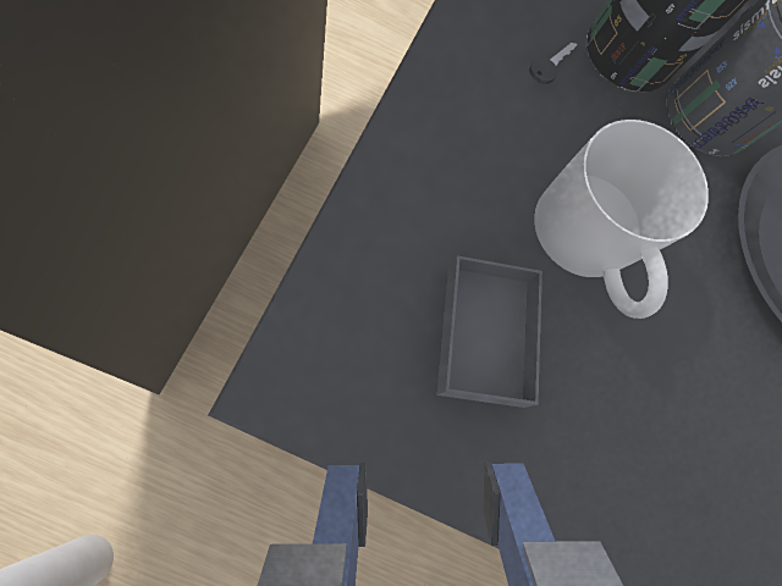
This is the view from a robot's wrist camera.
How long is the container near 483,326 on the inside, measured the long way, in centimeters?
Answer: Approximately 7.9 cm
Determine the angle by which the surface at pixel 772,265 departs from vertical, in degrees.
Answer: Approximately 88 degrees
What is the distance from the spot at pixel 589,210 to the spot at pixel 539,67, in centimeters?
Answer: Approximately 15.8 cm
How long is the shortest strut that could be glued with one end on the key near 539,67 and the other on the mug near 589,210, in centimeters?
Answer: Approximately 8.0 cm
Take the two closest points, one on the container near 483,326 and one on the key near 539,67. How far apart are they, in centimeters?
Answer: Approximately 15.9 cm
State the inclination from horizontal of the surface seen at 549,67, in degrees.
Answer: Approximately 1 degree
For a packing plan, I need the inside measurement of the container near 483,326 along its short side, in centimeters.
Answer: Approximately 5.1 cm
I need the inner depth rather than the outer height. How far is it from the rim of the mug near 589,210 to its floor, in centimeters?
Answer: Approximately 6.0 cm
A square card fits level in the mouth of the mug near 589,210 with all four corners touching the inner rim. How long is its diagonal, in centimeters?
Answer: Approximately 7.5 cm
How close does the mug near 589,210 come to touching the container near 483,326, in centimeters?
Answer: Approximately 2.3 cm
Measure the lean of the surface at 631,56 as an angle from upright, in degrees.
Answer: Approximately 0 degrees
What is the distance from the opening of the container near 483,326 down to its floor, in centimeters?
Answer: Approximately 1.8 cm
